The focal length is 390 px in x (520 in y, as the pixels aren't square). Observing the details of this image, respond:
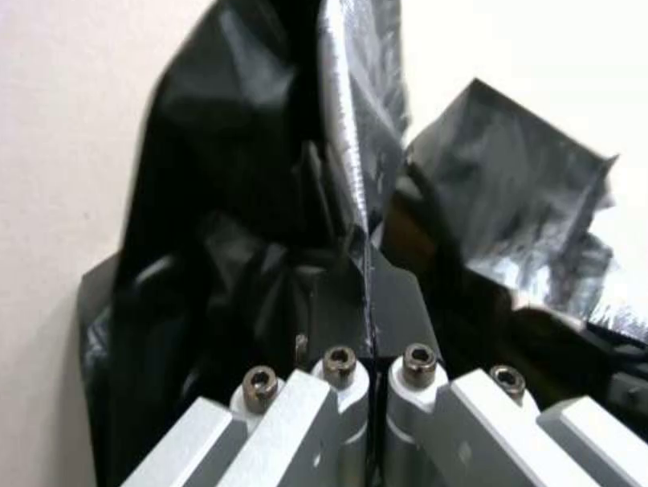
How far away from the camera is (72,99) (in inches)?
9.45

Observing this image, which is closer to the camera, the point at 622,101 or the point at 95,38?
the point at 95,38

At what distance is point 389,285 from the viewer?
5.26 inches

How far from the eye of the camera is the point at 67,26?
0.240 meters

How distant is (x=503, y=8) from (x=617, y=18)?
16.25 inches

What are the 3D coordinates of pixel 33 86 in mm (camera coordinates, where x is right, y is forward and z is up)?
(-170, 228, 69)

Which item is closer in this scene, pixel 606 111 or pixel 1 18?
pixel 1 18

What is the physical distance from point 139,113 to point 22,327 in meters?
0.120

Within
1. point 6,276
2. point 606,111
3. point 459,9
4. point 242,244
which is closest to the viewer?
point 242,244

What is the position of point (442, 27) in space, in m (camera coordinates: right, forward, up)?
(0.143, 0.477, 0.194)

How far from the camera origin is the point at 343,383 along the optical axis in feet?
0.329

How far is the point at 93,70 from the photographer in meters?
0.248

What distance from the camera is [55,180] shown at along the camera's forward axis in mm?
232

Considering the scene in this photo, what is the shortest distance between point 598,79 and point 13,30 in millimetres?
860

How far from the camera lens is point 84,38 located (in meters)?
0.246

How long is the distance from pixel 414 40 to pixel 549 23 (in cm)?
33.6

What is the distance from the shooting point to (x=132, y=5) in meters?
0.264

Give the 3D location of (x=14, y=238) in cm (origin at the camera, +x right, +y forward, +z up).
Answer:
(-17.5, 21.8, 0.2)

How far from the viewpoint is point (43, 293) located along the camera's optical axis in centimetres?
22.5

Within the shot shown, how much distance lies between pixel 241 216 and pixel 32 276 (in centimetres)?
14.8

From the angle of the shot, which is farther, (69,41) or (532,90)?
(532,90)

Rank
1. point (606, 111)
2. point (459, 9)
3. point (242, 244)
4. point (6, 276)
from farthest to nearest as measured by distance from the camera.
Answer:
point (606, 111), point (459, 9), point (6, 276), point (242, 244)

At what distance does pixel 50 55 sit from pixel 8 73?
0.023m
